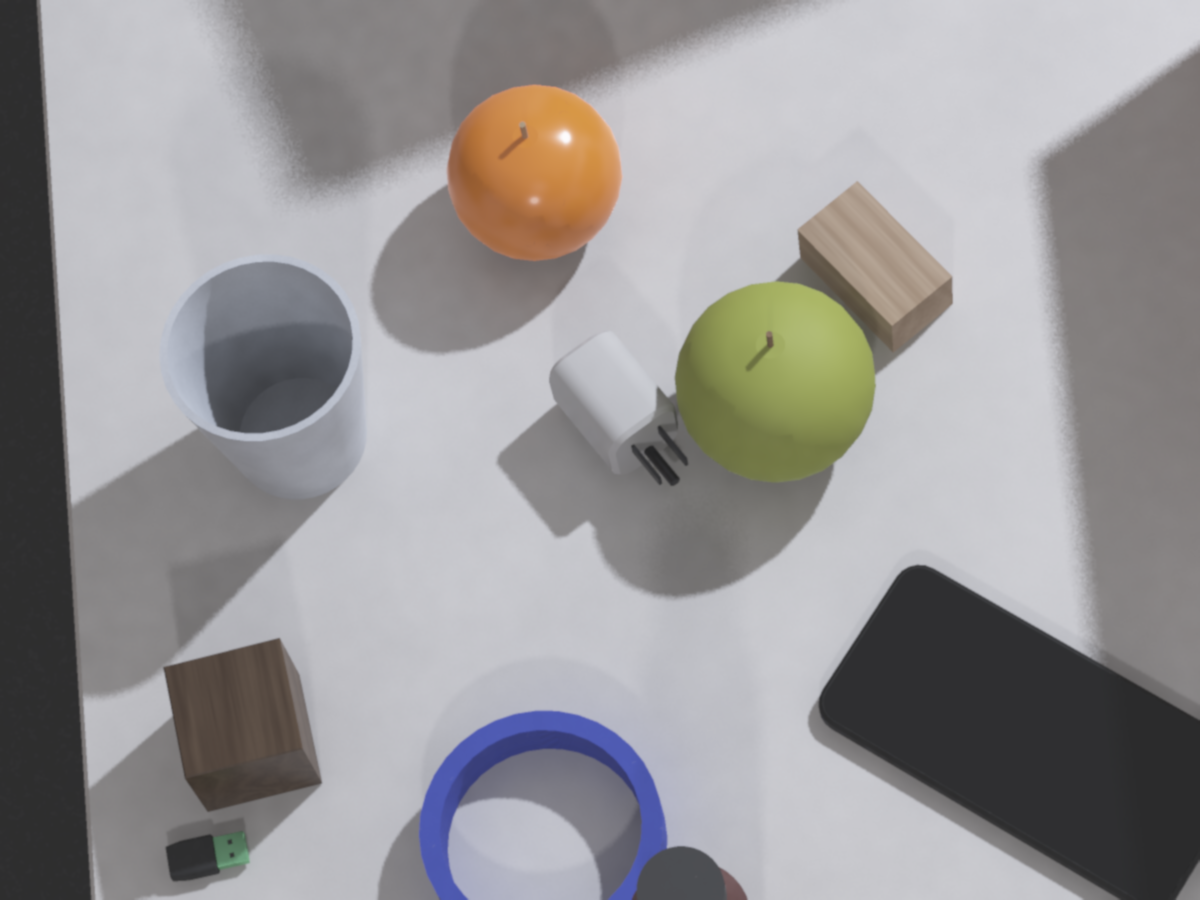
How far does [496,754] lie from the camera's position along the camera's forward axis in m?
1.387

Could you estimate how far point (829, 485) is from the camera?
1.427 metres

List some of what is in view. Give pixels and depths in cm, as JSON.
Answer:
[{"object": "cube", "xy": [242, 725], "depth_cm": 136.4}, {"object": "charger", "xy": [617, 406], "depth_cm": 140.7}]

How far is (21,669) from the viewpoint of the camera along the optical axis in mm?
2128

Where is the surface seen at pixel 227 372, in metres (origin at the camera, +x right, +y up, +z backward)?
(-0.146, 0.030, -1.432)

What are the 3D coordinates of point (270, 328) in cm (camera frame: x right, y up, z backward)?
(-12.9, 4.8, -142.7)

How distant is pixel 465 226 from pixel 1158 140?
0.923 ft

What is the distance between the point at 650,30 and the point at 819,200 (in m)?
0.106

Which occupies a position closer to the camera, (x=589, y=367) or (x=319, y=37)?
(x=589, y=367)

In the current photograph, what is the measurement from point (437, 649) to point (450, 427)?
3.67 inches

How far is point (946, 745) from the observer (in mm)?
1374

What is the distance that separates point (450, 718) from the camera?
55.33 inches

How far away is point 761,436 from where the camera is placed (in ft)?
4.512

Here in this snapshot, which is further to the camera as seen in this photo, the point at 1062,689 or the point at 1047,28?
the point at 1047,28

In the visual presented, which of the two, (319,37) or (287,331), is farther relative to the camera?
(319,37)

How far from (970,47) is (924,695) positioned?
282 mm

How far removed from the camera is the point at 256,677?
1.371 metres

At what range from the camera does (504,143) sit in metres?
1.425
